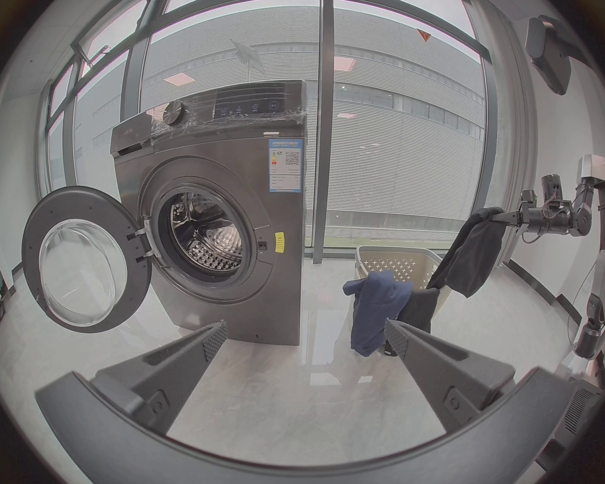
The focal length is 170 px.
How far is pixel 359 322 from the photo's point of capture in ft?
1.638

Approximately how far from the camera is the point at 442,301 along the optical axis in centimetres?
49.6

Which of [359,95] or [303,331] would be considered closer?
[303,331]

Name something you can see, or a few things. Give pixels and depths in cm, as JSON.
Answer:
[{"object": "steel drum", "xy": [205, 233], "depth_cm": 74.3}]

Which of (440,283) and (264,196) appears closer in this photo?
(264,196)

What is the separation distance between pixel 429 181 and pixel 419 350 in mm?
1466

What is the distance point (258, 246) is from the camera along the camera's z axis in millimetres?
420

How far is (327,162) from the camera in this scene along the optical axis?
89.3 cm

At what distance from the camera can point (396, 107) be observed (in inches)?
33.30

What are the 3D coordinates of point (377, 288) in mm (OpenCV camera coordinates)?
(214, 132, 451)

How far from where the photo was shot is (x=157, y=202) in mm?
370

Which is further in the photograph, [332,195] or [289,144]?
[332,195]

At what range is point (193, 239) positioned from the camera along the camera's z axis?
2.347 ft

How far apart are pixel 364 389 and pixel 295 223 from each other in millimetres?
611

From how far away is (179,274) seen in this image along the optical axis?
47.9 cm

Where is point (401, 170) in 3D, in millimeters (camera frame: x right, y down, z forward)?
(711, -508, 1048)

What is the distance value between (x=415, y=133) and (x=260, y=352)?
1.580 m

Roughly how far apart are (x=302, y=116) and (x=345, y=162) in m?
0.863
